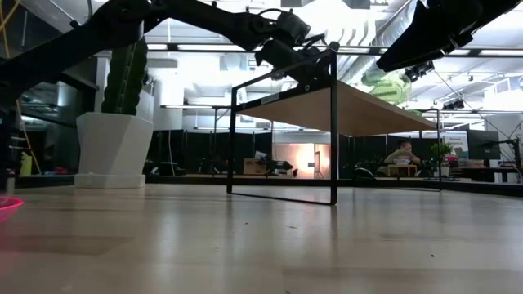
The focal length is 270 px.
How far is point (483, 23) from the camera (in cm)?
30.2
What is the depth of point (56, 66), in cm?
42.6
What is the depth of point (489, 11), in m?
0.29
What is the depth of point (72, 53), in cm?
42.7
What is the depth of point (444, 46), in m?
0.29
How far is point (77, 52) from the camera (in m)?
0.43
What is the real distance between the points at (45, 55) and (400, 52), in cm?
51.0
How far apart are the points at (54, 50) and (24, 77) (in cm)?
5.9
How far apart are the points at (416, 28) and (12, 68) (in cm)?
55.3
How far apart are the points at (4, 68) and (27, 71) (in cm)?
2.6
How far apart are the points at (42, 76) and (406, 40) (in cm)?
53.1
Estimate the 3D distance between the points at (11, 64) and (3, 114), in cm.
8.2
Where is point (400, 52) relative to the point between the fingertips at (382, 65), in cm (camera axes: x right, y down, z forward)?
0.1, -0.2, -4.6
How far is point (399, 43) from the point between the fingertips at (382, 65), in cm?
5.0
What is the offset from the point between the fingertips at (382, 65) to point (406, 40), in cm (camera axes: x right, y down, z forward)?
0.5, -1.4, -5.3
